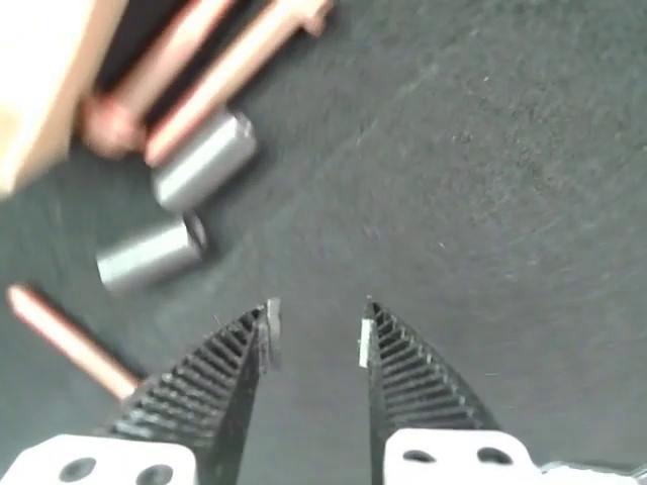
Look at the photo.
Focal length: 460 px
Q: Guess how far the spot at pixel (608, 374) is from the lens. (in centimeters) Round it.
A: 21
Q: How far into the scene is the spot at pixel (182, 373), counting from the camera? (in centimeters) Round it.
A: 9
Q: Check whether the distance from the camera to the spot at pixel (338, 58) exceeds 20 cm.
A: no
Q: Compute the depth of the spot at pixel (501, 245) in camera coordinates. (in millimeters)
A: 163
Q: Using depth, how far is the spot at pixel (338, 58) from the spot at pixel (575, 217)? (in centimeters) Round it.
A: 10
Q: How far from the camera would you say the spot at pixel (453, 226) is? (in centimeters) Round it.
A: 16
